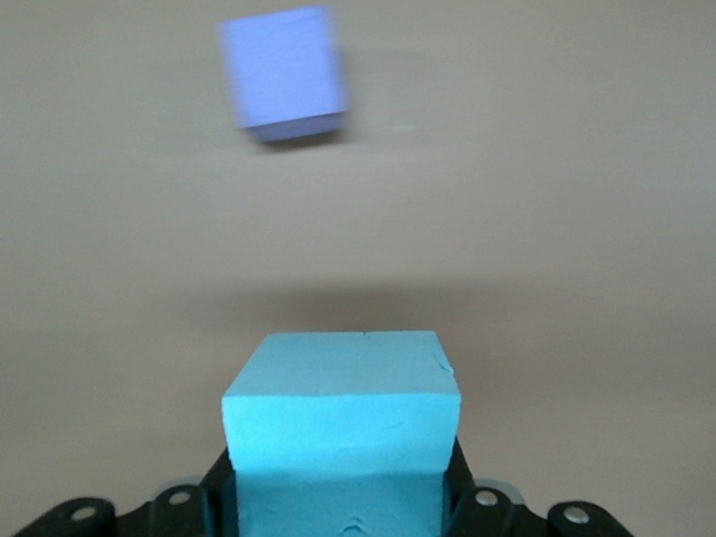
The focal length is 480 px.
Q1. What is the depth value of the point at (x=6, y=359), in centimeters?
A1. Close to 34.3 cm.

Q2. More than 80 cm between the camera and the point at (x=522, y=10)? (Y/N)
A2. N

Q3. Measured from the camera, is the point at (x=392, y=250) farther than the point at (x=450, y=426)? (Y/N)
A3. Y

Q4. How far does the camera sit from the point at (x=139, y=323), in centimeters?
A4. Roughly 34.3 cm.

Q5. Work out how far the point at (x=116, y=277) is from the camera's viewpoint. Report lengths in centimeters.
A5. I'd say 33.9 cm.

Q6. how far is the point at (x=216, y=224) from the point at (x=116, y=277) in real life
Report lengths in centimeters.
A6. Around 7.9 cm, point to point.

